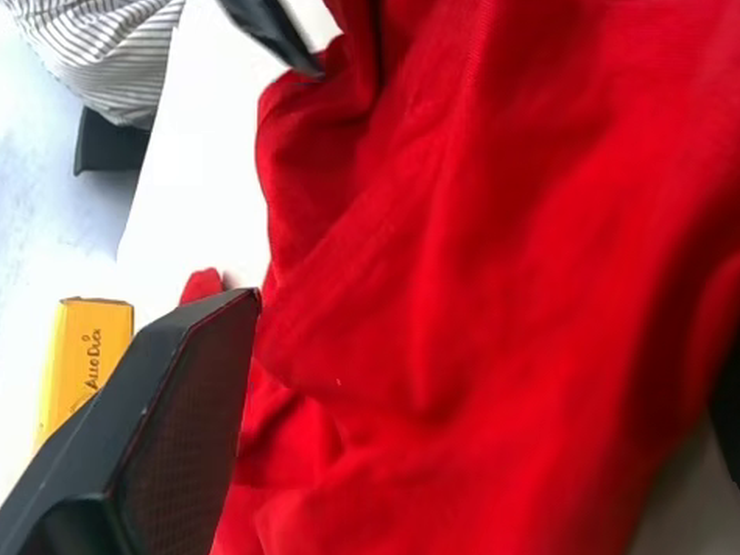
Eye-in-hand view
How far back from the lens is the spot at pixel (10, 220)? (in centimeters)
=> Around 86.9 cm.
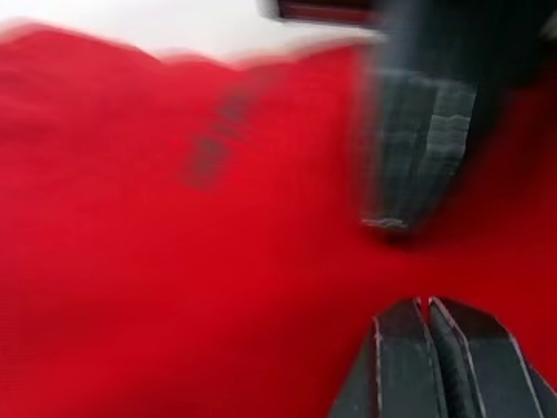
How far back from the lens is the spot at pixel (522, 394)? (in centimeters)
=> Around 6.4 cm.
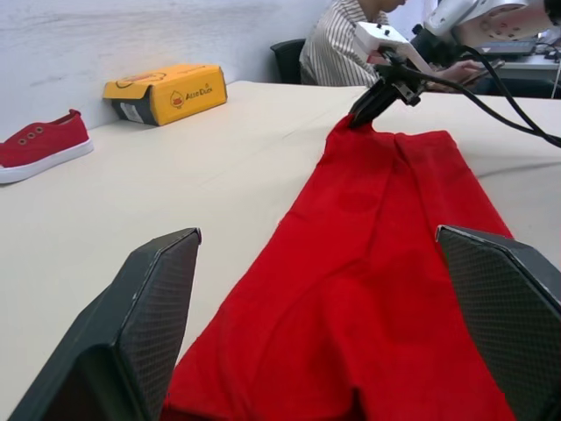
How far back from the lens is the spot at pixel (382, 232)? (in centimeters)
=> Around 28.5 cm.
